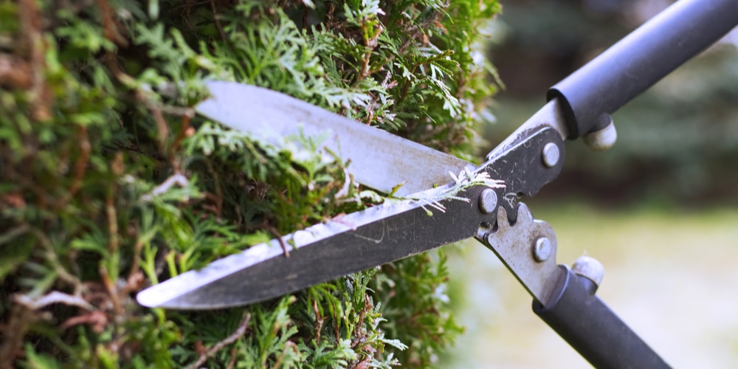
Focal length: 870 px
Please give distance of the spot at x=260, y=195 from the trimmed twig at pixel x=52, y=299.
Answer:
About 18.7 cm, straight-line.
What depth would a depth sensor at the camera report for the trimmed twig at pixel x=52, y=299?
Answer:
54.0 cm from the camera.
Not the pixel distance, the real one: how far is the spot at x=222, y=14 from the spot at x=36, y=68?
Answer:
Somewhere around 17.1 cm.
the depth at the spot at x=36, y=68?
Answer:
Around 50.7 cm.
From where this photo was taken, how far away is the spot at x=222, y=14?
Answer:
Around 64.4 cm.
Depth reading at the spot at x=279, y=108?
Answer:
Depth: 62.5 cm.
